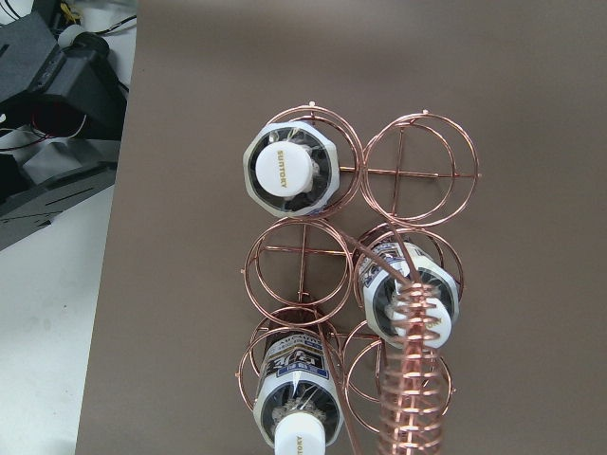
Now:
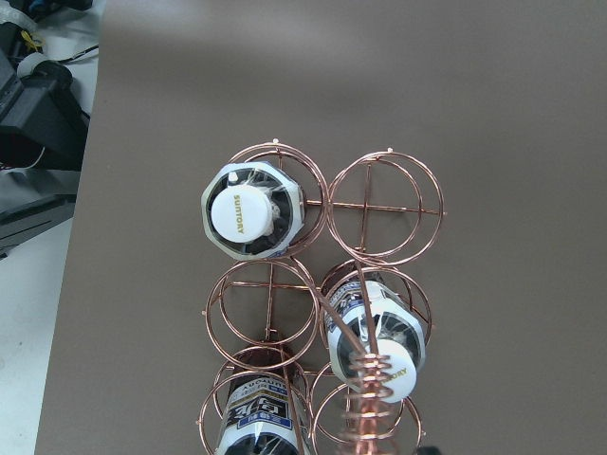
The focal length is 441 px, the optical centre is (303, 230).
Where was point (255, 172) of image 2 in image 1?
[295, 130]
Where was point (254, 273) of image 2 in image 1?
[287, 238]
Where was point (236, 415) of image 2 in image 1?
[275, 366]
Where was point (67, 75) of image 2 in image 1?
[105, 46]
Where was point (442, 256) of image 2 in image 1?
[474, 221]
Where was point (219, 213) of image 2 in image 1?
[263, 168]
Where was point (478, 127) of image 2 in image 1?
[513, 91]
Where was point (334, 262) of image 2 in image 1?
[364, 228]
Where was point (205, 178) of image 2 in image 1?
[242, 144]
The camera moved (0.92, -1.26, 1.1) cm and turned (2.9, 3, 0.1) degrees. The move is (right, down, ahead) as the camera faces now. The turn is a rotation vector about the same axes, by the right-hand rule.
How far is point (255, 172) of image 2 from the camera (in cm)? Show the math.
Match in image 1: (295, 130)
Lens distortion: small
Corrected for the turn = (295, 130) rotated by (-2.9, -3, -0.1) degrees = (272, 153)
Shift in y = 153 − 172 = -19 px
Pixels from centre = 153 − 230 = -77 px
Depth = (focal length × move down − pixels from centre × move ahead) ÷ shift = (441 × (-1.26) − (-77) × 1.1) ÷ (-19) = (-555.66 − (-84.7)) ÷ (-19) = -470.96 ÷ (-19) = 24.8 cm
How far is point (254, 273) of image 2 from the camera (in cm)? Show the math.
Match in image 1: (287, 238)
Lens distortion: small
Corrected for the turn = (287, 238) rotated by (-2.9, -3, -0.1) degrees = (264, 260)
Shift in y = 260 − 273 = -13 px
Pixels from centre = 260 − 230 = 30 px
Depth = (focal length × move down − pixels from centre × move ahead) ÷ shift = (441 × (-1.26) − 30 × 1.1) ÷ (-13) = (-555.66 − 33) ÷ (-13) = -588.66 ÷ (-13) = 45.3 cm
